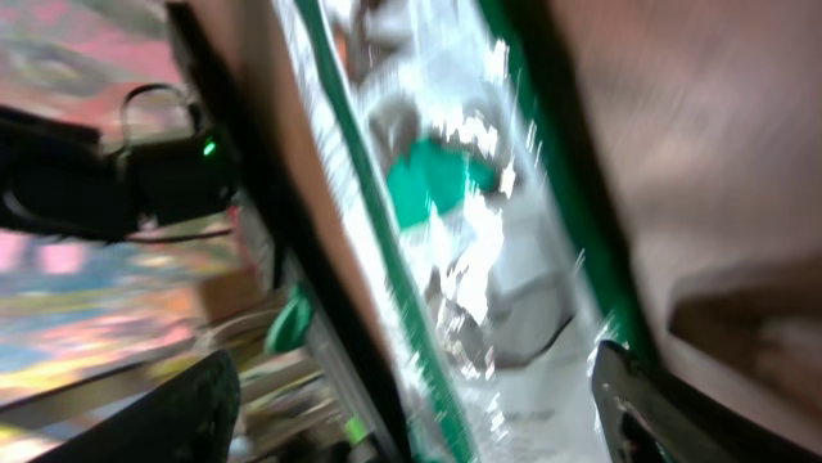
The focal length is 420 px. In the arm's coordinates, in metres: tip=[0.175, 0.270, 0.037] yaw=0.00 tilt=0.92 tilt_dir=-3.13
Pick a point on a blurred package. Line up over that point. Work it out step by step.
Blurred package: at (496, 245)
Where the gripper would land: (505, 327)
Gap right in the picture ≈ -0.007 m
Gap up in the picture ≈ 0.022 m
Picture right, in the arm's axes = (cos(yaw), sin(yaw)) = (cos(0.00), sin(0.00)) = (1.000, 0.000)
Picture up, in the arm's axes = (-sin(yaw), cos(yaw)) = (0.000, 1.000)
Move = gap right × picture right + gap up × picture up = -0.007 × (1.000, 0.000) + 0.022 × (0.000, 1.000) = (-0.007, 0.022) m
Target = tip + move = (0.175, 0.270) + (-0.007, 0.022) = (0.168, 0.292) m
Distance to move = √((-0.007)² + 0.022²) = 0.023 m
Already lined up (within 0.02 m)? 0.023 ≥ 0.02, so no
